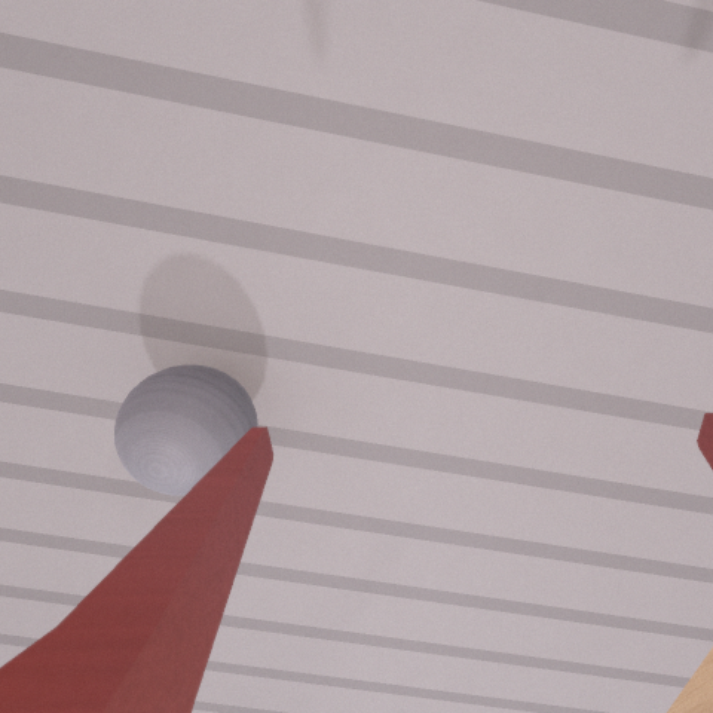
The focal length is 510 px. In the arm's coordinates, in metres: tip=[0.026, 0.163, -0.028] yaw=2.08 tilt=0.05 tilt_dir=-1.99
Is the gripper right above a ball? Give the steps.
Ball: at (180, 425)
Where the gripper would land: (469, 310)
Offset right in the image ≈ -0.080 m
Offset up in the image ≈ -0.018 m
Image right, in the arm's axes = (cos(yaw), sin(yaw)) = (cos(2.08), sin(2.08)) = (-0.487, 0.873)
Image up, in the arm's axes = (-sin(yaw), cos(yaw)) = (-0.873, -0.487)
Move = offset right × image right + offset up × image up = -0.080 × (-0.487, 0.873) + (-0.018) × (-0.873, -0.487) = (0.055, -0.061) m
New position = tip + move = (0.026, 0.163) + (0.055, -0.061) = (0.081, 0.102) m
Distance to move = √(0.055² + (-0.061)²) = 0.082 m
Lined up (within 0.02 m)? 0.082 ≥ 0.02, so no
